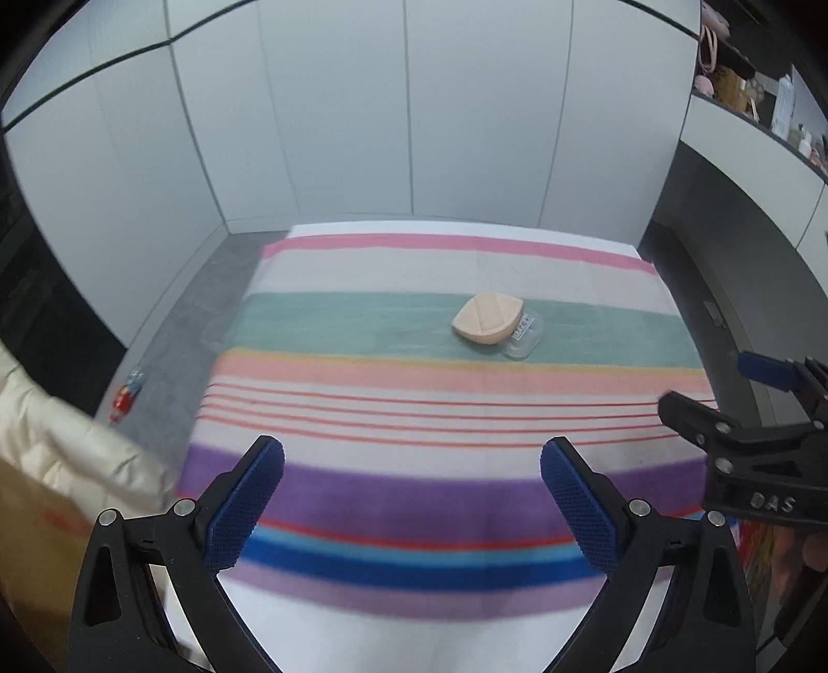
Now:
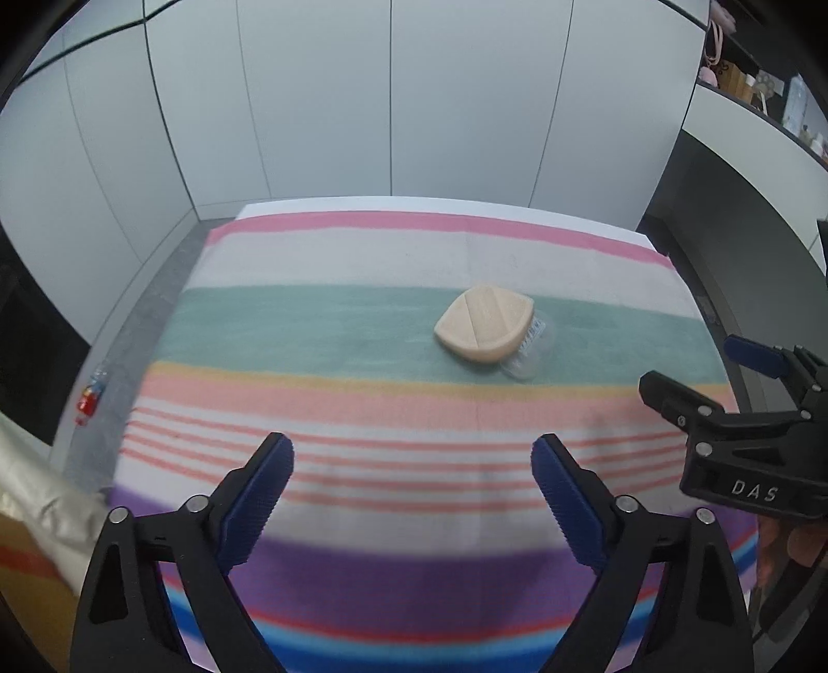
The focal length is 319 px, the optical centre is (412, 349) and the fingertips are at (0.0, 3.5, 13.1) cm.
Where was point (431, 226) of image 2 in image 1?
[449, 245]
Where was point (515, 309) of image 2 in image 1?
[510, 307]
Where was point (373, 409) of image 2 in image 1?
[408, 378]
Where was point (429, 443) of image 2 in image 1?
[448, 401]
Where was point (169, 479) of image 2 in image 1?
[247, 434]
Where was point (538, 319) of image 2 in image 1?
[529, 315]
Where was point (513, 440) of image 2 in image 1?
[510, 401]
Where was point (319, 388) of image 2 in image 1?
[368, 364]
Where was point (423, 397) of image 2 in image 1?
[444, 369]
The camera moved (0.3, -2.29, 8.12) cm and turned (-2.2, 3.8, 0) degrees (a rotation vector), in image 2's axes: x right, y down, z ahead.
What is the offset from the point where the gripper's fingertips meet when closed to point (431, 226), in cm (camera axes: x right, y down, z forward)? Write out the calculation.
Same point in image 1: (449, 245)
Lens distortion: small
With the camera's turn undone = (449, 245) rotated by (2.2, -3.8, 0) degrees = (428, 232)
Shift in y = 232 - 226 = 6 px, too small to triangulate
Depth ≈ 30.3 cm
Right of the camera ≈ 1.9 cm
Down from the camera ≈ -12.4 cm
From the fingertips = (right, down, depth) - fingertips = (1.9, -12.4, 30.3) - (0.0, 3.5, 13.1) = (1.9, -15.9, 17.2) cm
Would the fingertips close on that exact spot? no
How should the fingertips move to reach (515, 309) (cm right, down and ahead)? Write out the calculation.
Same point in image 1: (510, 307)
Lens distortion: small
With the camera's turn undone = (510, 307) rotated by (2.2, -3.8, 0) degrees = (488, 295)
Shift in x = 488 - 515 = -27 px
Pixels from centre = 488 - 412 = 76 px
Depth = (focal length × move right - pixels from centre × move ahead) / shift = (319 × 0.3 - 76 × 8.12) / (-27) = (95.7 - 617.12) / (-27) = -521.42 / (-27) = 19.3 cm
Right of the camera ≈ 6.6 cm
Down from the camera ≈ -2.5 cm
From the fingertips = (right, down, depth) - fingertips = (6.6, -2.5, 19.3) - (0.0, 3.5, 13.1) = (6.6, -6.0, 6.2) cm
Would the fingertips close on that exact spot? no
